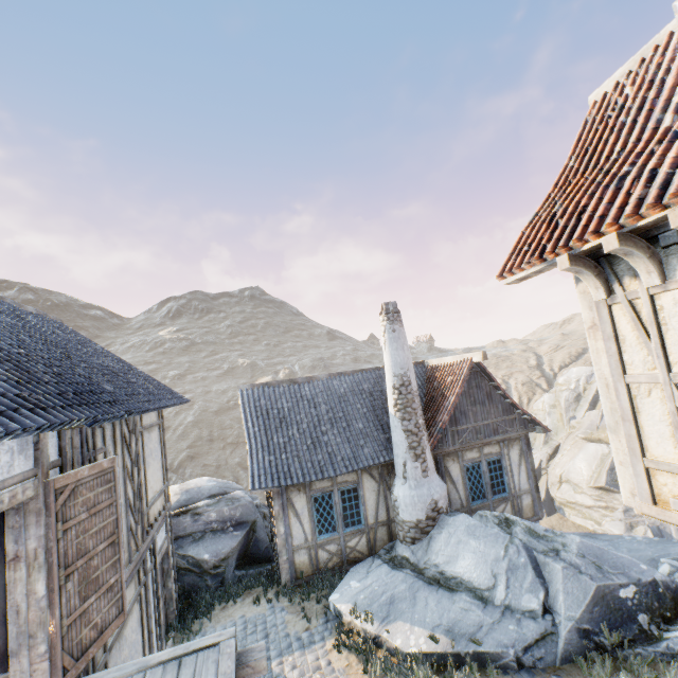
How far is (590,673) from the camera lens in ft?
19.9

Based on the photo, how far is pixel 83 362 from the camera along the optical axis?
6.45 meters

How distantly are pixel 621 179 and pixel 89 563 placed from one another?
24.7 feet

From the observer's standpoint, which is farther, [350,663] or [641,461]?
[350,663]

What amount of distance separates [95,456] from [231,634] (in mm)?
3230

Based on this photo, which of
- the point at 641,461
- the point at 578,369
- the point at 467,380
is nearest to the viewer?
the point at 641,461

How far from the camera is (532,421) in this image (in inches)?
474

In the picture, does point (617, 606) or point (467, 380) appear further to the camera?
point (467, 380)

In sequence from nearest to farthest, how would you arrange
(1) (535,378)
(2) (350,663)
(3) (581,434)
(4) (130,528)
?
(4) (130,528)
(2) (350,663)
(3) (581,434)
(1) (535,378)

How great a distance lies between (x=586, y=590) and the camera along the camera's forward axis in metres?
6.89

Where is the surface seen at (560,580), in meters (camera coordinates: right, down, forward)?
(4.66, 5.07, 7.12)

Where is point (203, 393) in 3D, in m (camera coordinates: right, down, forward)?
(-21.95, 8.87, 55.09)

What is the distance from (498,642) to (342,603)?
368 cm

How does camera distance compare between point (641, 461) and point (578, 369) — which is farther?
point (578, 369)

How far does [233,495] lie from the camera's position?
11867 mm

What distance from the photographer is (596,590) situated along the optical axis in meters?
6.86

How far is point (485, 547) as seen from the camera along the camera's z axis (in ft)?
27.7

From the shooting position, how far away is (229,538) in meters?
11.0

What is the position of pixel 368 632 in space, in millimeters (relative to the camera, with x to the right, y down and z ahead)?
(655, 6609, 7621)

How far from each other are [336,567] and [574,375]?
37.4 m

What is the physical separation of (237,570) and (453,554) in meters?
6.78

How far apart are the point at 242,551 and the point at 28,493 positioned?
930 centimetres

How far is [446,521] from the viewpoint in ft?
31.8
